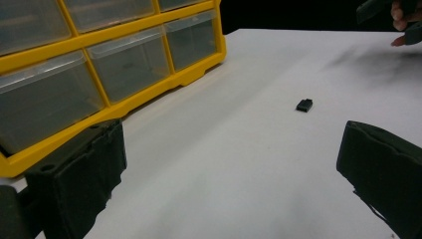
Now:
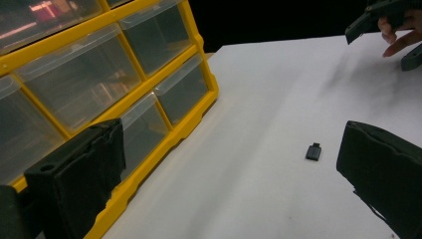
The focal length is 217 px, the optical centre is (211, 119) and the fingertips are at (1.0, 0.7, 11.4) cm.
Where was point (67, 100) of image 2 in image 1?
out of view
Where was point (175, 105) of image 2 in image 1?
[182, 51]
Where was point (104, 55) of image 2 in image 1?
out of view
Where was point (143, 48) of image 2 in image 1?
out of view
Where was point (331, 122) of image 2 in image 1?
[328, 87]
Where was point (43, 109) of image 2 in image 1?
out of view
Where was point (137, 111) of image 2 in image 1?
[144, 37]
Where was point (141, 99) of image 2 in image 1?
[149, 28]
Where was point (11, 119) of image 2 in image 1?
out of view
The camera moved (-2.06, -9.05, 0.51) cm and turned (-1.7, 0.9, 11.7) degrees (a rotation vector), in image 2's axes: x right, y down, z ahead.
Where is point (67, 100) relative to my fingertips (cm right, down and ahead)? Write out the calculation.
Match in image 1: out of view, so can't triangulate
Estimated depth ≈ 23.2 cm
Right of the camera ≈ -15.6 cm
Down from the camera ≈ -2.1 cm
From the fingertips = (right, down, depth) − fingertips = (-15.6, -2.1, 23.2) − (1.0, 0.7, 11.4) = (-16.6, -2.8, 11.8) cm
Between the fingers? no
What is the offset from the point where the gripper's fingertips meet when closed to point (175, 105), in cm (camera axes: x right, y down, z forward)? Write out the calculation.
Match in image 1: (182, 51)
Lens distortion: small
Without the rotation = (182, 51) rotated by (1.7, -0.9, -11.7) degrees = (164, 51)
Disparity in y = 51 − 105 = -54 px
Pixels from centre = 51 − 119 = -68 px
Depth = (focal length × move down − pixels from centre × move ahead) ÷ disparity = (217 × (-9.05) − (-68) × 0.51) ÷ (-54) = (-1963.85 − (-34.68)) ÷ (-54) = -1929.17 ÷ (-54) = 35.7 cm
Right of the camera ≈ -5.8 cm
Down from the camera ≈ -2.4 cm
From the fingertips = (right, down, depth) − fingertips = (-5.8, -2.4, 35.7) − (1.0, 0.7, 11.4) = (-6.8, -3.1, 24.3) cm
Between the fingers? no
